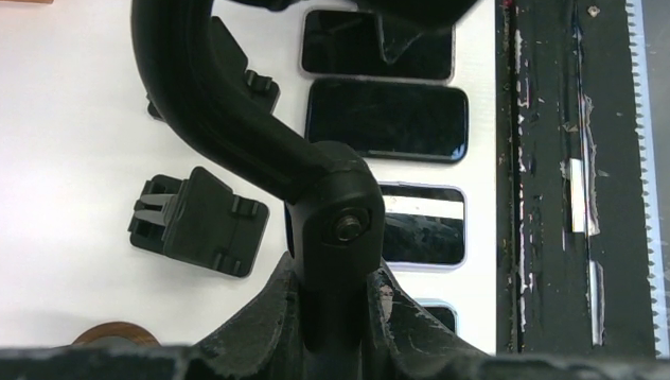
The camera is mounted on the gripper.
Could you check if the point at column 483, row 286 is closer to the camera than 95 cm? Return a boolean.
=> true
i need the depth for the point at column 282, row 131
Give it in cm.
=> about 8.8 cm
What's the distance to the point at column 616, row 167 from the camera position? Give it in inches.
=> about 16.6 in
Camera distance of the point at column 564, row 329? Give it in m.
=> about 0.389 m
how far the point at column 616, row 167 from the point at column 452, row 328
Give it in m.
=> about 0.218 m
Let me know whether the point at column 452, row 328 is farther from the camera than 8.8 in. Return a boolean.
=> true
